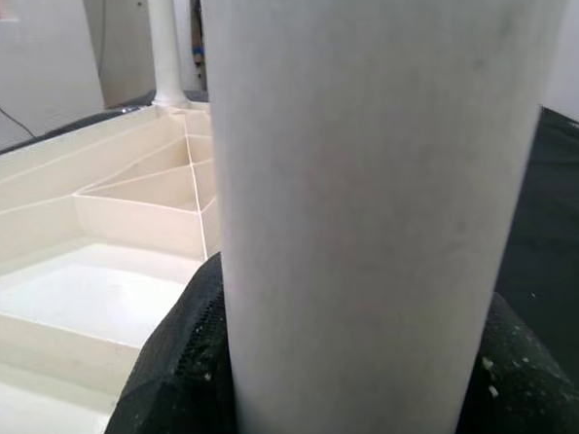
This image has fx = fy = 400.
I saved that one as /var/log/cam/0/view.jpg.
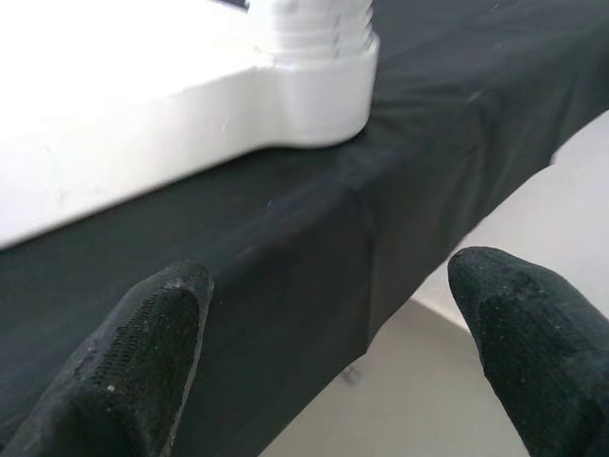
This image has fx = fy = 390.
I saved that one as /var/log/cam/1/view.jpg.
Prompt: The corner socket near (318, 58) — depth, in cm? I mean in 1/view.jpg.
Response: Roughly 18.1 cm.

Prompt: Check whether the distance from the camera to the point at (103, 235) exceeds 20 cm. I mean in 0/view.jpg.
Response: yes

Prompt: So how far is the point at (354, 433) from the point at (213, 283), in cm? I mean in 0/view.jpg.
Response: About 3.3 cm.

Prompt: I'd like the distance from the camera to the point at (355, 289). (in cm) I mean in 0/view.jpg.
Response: Estimated at 5.1 cm.

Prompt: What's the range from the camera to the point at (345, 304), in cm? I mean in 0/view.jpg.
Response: About 5.2 cm.

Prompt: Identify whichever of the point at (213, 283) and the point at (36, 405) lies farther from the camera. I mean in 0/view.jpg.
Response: The point at (36, 405) lies farther out.

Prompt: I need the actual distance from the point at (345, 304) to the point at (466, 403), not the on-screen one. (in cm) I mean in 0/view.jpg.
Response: My estimate is 2.8 cm.

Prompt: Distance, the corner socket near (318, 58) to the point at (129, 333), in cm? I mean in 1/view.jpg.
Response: My estimate is 15.5 cm.

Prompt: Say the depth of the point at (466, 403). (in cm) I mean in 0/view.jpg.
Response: 6.1 cm, roughly.

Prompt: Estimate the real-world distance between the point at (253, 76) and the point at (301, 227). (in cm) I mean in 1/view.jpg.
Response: 7.5 cm or so.

